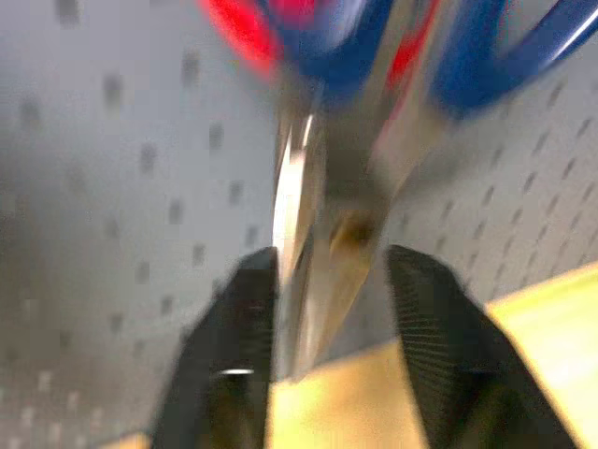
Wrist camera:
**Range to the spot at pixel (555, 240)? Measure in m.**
0.210 m.

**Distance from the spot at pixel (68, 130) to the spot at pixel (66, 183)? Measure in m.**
0.017 m.

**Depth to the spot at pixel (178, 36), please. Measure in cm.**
9.8 cm.

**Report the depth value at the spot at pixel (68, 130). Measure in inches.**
4.1 in.

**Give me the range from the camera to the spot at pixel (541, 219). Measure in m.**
0.193 m.

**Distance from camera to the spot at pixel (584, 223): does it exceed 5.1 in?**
Yes.

